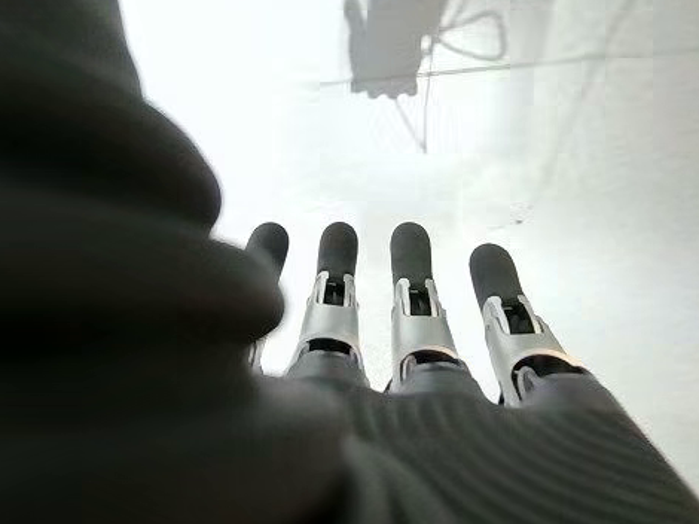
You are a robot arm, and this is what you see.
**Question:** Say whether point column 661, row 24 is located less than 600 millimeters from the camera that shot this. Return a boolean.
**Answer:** True

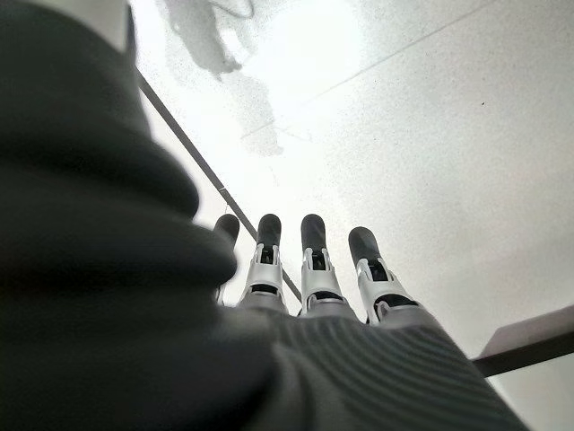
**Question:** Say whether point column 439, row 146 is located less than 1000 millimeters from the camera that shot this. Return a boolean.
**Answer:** True

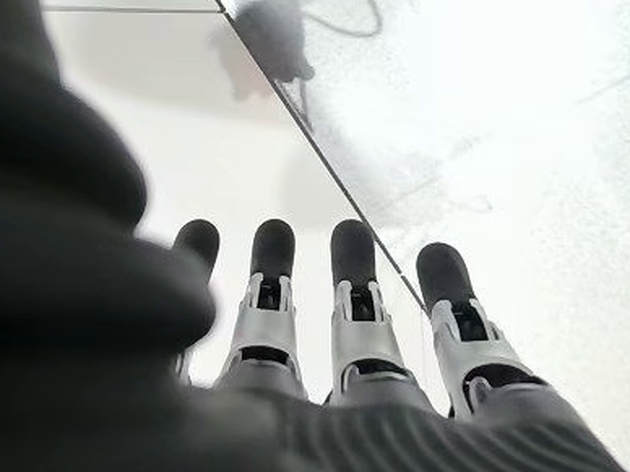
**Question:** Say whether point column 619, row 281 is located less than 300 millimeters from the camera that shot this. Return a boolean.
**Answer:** False

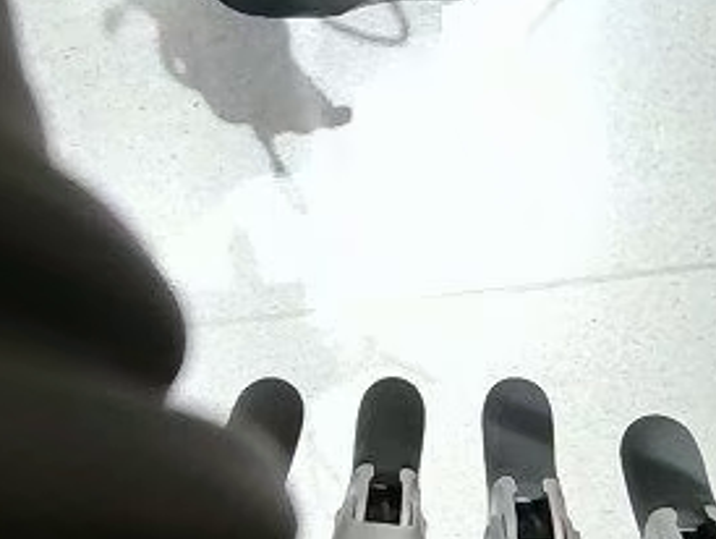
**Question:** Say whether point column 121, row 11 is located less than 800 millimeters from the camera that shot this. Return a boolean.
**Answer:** True

